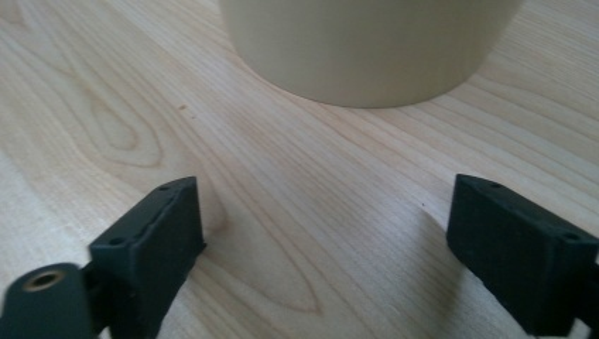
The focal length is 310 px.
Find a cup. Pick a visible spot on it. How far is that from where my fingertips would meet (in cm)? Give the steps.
Where the fingertips would meet: at (323, 187), depth ≈ 11.2 cm
Cup: at (356, 52), depth ≈ 10.5 cm
Forward = object depth - fingertip depth = 10.5 - 11.2 = -0.7 cm
Right of the fingertips ≈ 1.1 cm
Down from the fingertips ≈ -4.7 cm
Total distance = √(forward² + right² + down²) = √((-0.7)² + 1.1² + (-4.7)²) = 4.9 cm
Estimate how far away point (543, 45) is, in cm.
14.6
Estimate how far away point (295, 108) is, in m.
0.13
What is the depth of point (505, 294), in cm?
6.7
